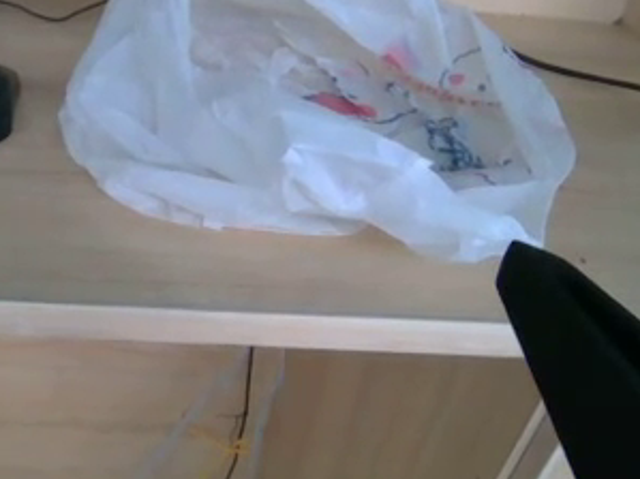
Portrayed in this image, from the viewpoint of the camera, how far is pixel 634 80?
655 millimetres

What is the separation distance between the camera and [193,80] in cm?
34.7

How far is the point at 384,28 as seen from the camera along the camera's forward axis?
0.53 metres

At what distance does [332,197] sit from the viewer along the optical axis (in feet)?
1.00

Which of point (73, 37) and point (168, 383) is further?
point (168, 383)

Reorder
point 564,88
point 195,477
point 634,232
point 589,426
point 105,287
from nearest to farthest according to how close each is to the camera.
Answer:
point 589,426 < point 105,287 < point 634,232 < point 564,88 < point 195,477

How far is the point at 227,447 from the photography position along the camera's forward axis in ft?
3.25

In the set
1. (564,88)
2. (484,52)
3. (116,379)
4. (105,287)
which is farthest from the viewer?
(116,379)

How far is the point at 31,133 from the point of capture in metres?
0.39

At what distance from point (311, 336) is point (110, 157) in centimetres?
14.4

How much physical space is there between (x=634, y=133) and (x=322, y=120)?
1.101ft

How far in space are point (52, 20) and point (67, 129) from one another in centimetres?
22.9

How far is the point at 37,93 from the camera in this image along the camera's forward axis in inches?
17.45

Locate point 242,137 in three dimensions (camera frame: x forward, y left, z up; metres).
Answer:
(0.313, 0.035, 0.044)

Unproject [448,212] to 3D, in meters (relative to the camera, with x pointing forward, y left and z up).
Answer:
(0.297, -0.049, 0.010)

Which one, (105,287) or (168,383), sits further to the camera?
(168,383)

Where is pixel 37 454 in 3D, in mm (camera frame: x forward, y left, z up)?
(975, 420, -322)

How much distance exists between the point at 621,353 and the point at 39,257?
0.821 ft

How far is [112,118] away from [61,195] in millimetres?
52

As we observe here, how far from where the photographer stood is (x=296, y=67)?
1.748 ft

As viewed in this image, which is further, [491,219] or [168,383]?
[168,383]

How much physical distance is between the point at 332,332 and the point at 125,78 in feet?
0.60

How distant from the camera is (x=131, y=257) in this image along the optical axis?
0.31 meters
